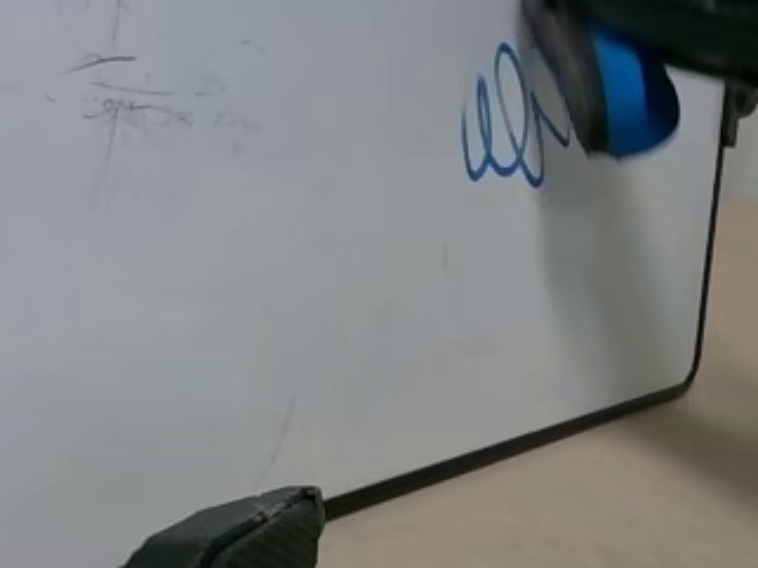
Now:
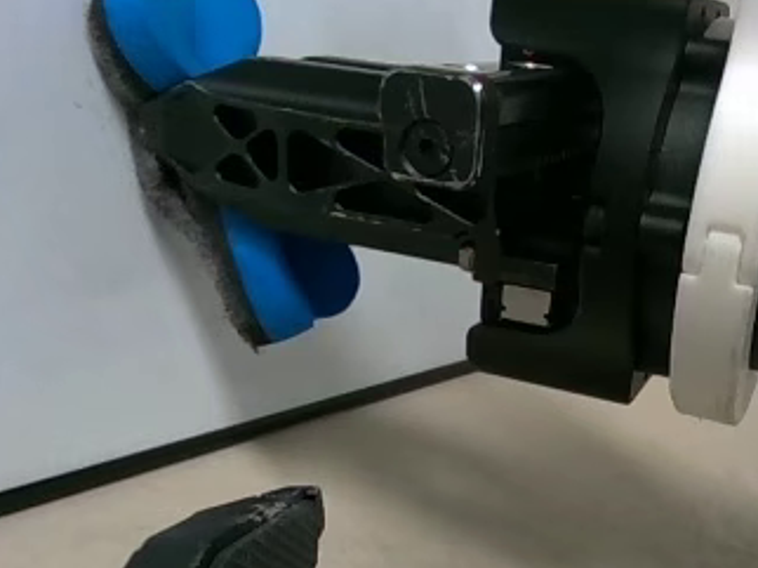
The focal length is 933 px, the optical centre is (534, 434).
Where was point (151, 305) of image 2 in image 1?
[441, 305]
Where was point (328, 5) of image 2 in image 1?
hidden
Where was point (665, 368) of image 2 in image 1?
moved
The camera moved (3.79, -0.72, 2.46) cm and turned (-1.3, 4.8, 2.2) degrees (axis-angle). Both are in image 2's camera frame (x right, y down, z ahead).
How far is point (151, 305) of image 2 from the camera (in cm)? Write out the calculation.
In image 1: (441, 305)
Lens distortion: small
Without the rotation = (441, 305) rotated by (1.3, -4.8, -2.2) degrees = (355, 287)
Shift in x = 355 − 151 = 204 px
Pixels from centre = 355 − 534 = -179 px
Depth = (focal length × move right − pixels from centre × move ahead) / shift = (933 × 3.79 − (-179) × 2.46) / 204 = (3536.07 − (-440.34)) / 204 = 3976.41 / 204 = 19.5 cm
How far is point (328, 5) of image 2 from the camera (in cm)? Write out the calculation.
In image 1: hidden, so can't triangulate
Depth by eye ≈ 21.2 cm
